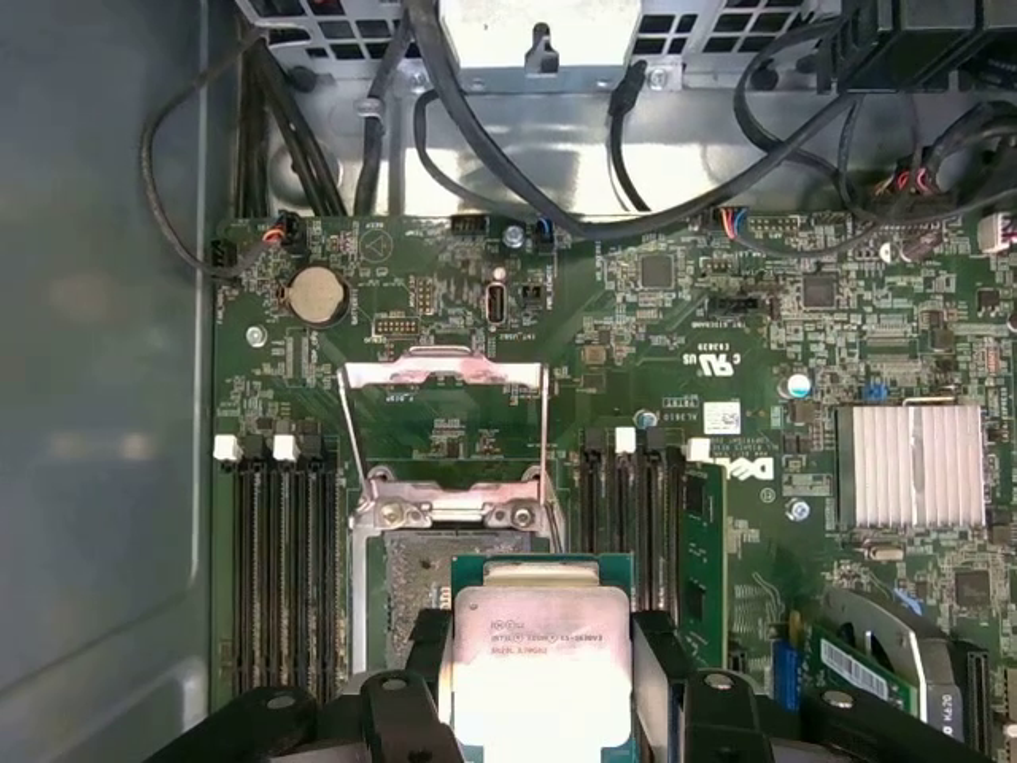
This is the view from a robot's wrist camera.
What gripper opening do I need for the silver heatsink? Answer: 48 millimetres
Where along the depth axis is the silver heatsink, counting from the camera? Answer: 214 millimetres
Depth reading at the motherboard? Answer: 224 millimetres
